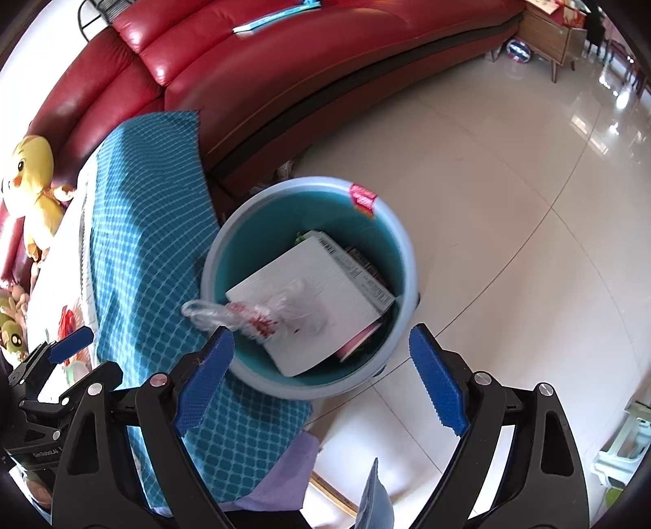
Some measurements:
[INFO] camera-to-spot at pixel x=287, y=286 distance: 281 millimetres
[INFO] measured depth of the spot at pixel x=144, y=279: 212 millimetres
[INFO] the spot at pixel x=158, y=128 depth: 375 millimetres
